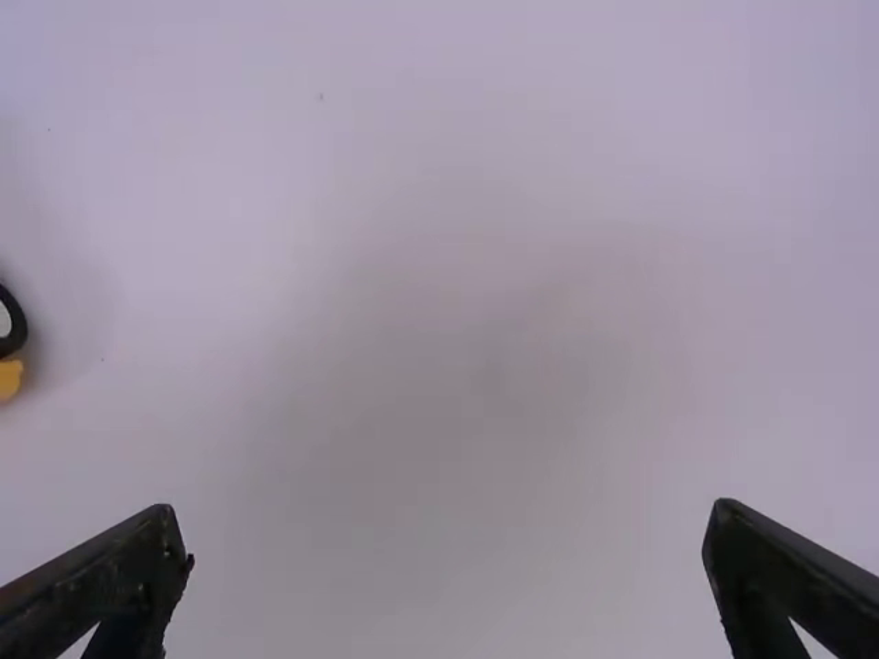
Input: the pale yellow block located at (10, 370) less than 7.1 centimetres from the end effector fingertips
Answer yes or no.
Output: No.
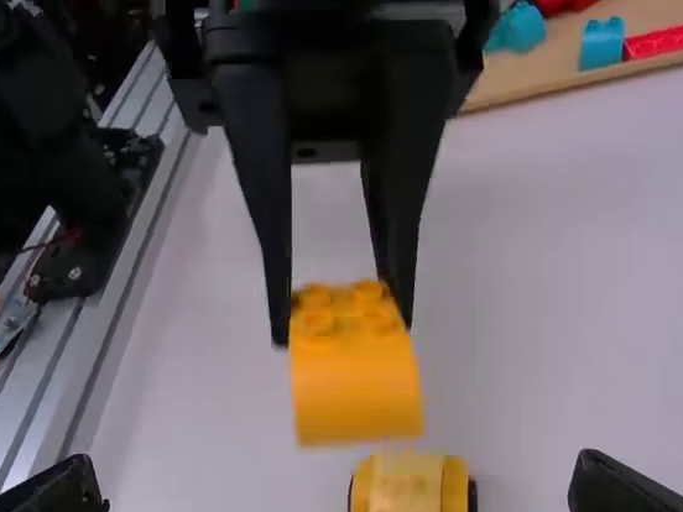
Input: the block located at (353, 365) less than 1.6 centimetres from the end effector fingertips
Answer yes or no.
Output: No.
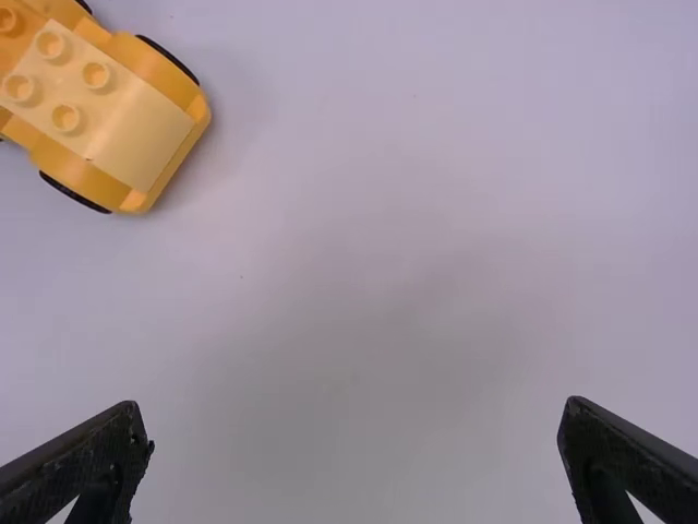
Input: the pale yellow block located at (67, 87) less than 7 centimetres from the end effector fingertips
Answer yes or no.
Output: No.
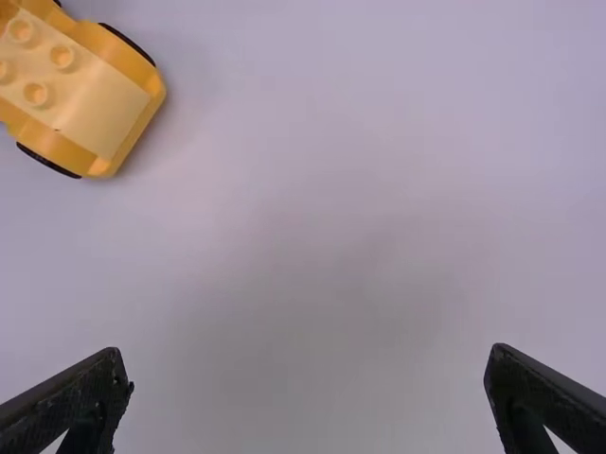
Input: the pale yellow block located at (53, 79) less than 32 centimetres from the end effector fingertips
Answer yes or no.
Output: Yes.
